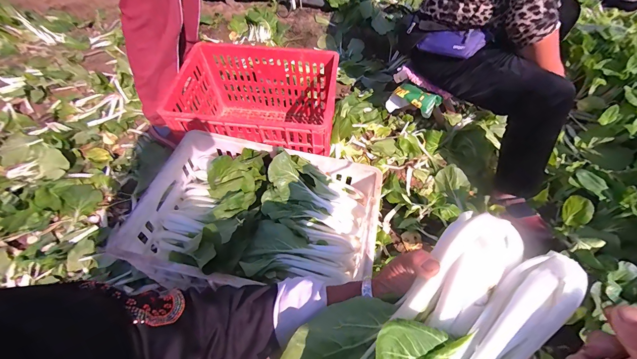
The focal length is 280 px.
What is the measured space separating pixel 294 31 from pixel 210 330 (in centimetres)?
169.7

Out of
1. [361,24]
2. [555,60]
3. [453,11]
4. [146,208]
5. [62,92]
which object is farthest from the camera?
[361,24]

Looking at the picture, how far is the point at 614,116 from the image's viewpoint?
1.053m

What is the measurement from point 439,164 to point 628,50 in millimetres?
994

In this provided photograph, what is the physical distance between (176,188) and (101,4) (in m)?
1.584

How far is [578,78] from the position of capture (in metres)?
1.377

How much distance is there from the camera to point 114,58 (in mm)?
1312

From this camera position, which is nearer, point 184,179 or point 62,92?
point 184,179

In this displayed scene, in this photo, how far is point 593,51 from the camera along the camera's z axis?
4.178 feet

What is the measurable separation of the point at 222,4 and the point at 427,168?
5.404ft

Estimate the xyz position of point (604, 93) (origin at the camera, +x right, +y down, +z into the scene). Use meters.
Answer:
(1.305, -0.392, 1.291)

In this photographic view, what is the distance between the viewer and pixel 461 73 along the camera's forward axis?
92.3 centimetres

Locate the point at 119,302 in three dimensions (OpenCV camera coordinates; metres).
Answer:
(-0.161, 0.099, 0.229)

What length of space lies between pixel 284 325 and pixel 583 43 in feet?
5.844

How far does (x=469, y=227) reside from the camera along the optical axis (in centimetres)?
25.2

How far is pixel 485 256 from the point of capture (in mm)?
241

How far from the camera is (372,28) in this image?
1724mm

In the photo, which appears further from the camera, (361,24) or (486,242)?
(361,24)

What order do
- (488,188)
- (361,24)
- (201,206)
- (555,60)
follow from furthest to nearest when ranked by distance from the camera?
(361,24), (488,188), (555,60), (201,206)

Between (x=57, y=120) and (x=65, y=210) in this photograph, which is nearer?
(x=65, y=210)

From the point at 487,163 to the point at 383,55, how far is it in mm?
903

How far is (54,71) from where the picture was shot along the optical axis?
1.185m

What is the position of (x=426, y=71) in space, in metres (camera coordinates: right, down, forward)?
(0.390, -0.390, 1.021)
